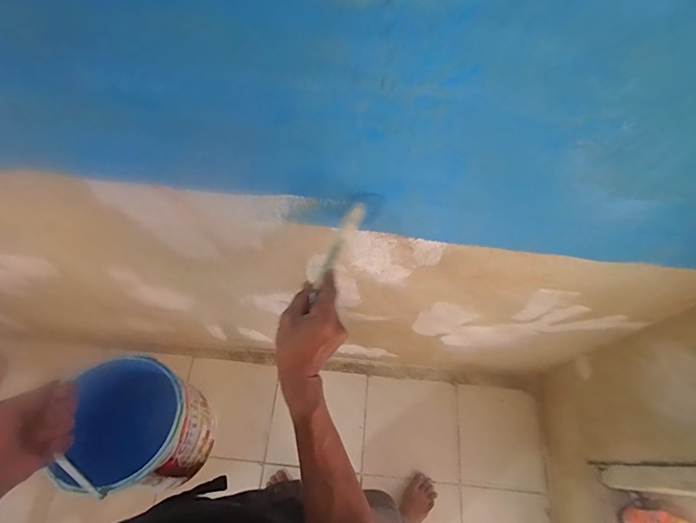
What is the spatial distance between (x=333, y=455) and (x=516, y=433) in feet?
3.338

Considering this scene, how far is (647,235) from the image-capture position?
56.2 centimetres

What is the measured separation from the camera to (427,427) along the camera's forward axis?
3.866 feet

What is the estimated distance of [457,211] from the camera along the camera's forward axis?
0.554 metres

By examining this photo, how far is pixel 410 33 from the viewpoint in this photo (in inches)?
13.25

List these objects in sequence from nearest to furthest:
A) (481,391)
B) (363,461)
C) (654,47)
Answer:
1. (654,47)
2. (363,461)
3. (481,391)

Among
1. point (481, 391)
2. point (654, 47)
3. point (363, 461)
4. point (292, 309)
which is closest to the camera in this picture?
point (654, 47)

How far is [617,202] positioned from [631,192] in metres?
0.020

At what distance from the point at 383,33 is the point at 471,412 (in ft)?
4.267

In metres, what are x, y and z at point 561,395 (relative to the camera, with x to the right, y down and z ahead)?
(0.620, 0.389, 1.133)

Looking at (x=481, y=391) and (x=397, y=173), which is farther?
(x=481, y=391)

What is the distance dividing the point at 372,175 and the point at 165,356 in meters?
1.091

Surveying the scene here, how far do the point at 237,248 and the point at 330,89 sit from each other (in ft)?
1.313

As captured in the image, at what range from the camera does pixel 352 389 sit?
1258 mm

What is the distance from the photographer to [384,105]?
1.303ft

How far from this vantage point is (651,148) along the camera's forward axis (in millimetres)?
423

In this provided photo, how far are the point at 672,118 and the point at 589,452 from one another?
3.099ft

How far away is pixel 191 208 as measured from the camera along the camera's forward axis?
1.978ft

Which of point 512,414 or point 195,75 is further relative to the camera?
point 512,414

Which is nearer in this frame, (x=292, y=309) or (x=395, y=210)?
(x=292, y=309)

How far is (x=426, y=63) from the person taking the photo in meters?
0.358

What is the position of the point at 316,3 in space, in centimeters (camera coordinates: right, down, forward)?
(-2.6, -21.3, 32.1)

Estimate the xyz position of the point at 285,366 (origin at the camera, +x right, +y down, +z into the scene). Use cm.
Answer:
(-7.3, 12.2, 45.4)
